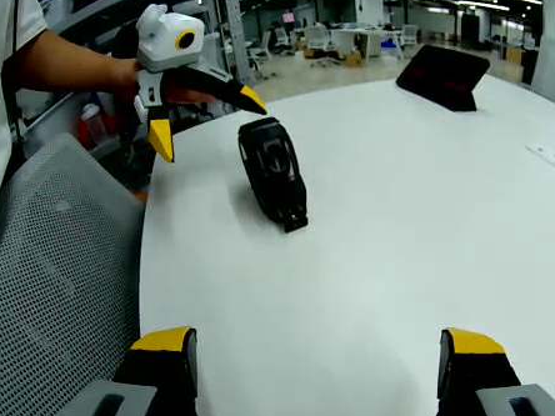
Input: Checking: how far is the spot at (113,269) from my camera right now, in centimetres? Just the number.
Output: 24.9
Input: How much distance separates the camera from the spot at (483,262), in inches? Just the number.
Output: 6.4
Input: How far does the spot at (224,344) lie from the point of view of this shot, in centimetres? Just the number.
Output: 16.8
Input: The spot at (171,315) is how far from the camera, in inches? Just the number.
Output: 7.7
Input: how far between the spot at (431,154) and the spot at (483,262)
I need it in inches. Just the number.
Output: 7.2
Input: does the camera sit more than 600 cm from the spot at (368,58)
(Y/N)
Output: N
